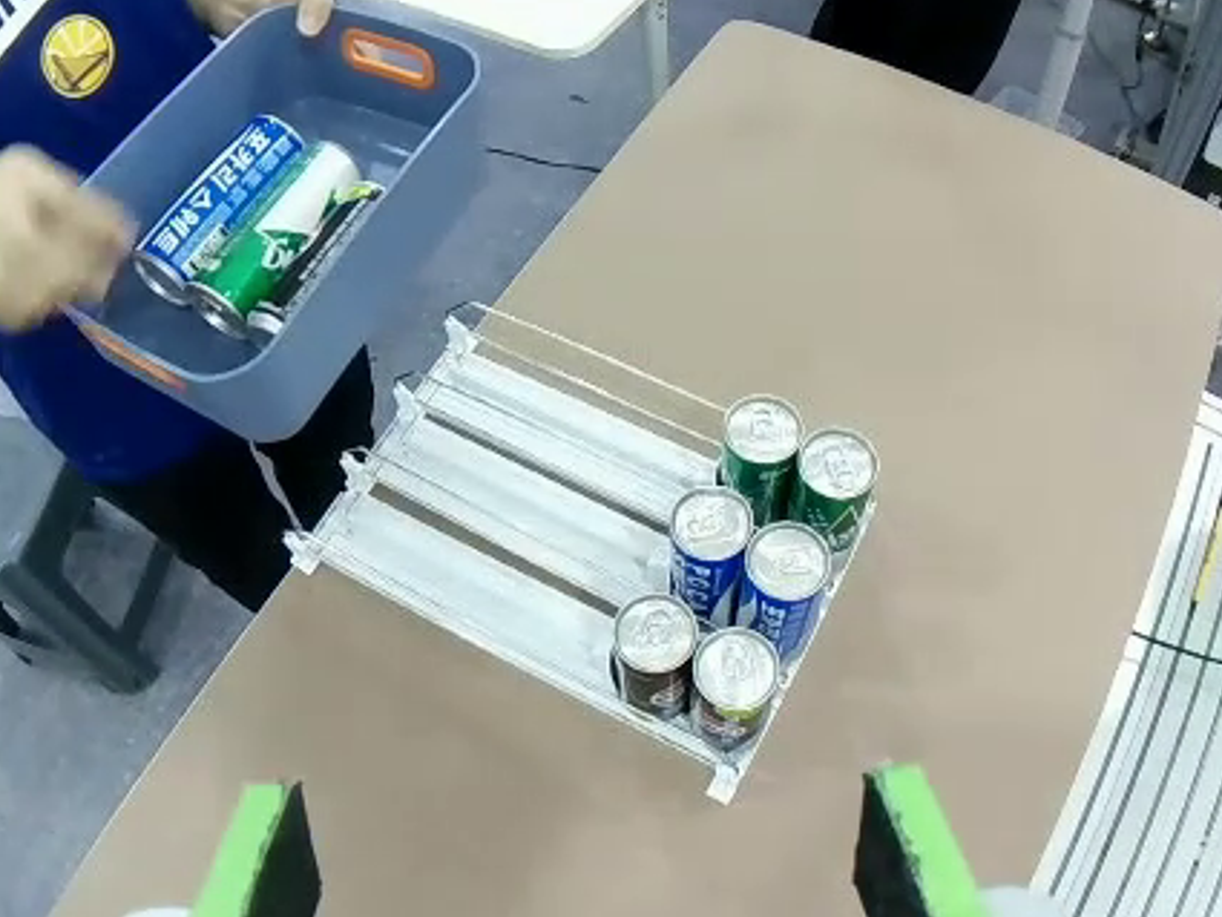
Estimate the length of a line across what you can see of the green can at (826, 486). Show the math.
True size ≈ 4.8 cm
Endpoints: (796, 479), (869, 497)
Size in the image = √((869 − 796)² + (497 − 479)²) = 75 px
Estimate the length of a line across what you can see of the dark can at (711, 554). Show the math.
True size ≈ 4.4 cm
Endpoints: (674, 546), (744, 562)
Size in the image = √((744 − 674)² + (562 − 546)²) = 72 px
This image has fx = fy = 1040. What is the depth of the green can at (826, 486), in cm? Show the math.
Distance = focal length × true size / size in the image = 1040 × 4.8 / 75 = 66.6 cm
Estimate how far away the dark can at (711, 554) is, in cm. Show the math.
Distance = focal length × true size / size in the image = 1040 × 4.4 / 72 = 63.6 cm
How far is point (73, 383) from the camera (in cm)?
79.6
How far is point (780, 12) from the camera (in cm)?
241.5
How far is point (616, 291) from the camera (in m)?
0.894
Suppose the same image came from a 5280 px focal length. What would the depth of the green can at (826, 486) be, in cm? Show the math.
Distance = focal length × true size / size in the image = 5280 × 4.8 / 75 = 337.9 cm
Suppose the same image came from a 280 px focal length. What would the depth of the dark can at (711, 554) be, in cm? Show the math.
Distance = focal length × true size / size in the image = 280 × 4.4 / 72 = 17.1 cm
